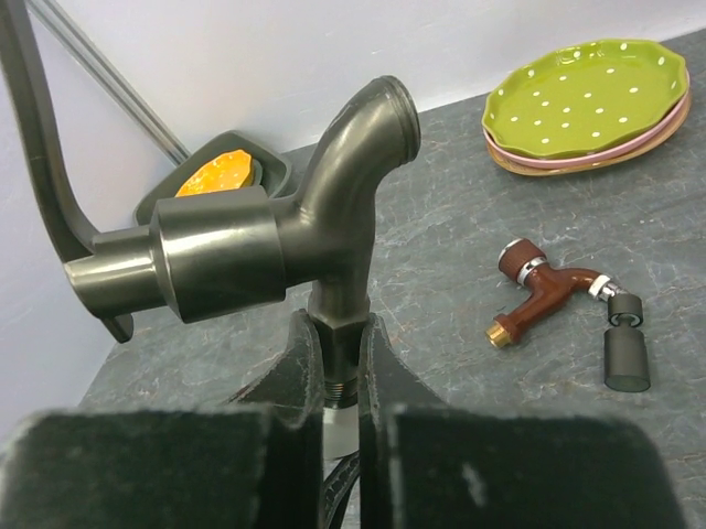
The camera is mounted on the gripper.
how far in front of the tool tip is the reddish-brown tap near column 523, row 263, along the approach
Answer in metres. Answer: Approximately 0.164 metres
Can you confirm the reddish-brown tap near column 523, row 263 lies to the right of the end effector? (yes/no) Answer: Yes
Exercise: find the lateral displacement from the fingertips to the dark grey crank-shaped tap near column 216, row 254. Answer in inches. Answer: Left 1.2 inches
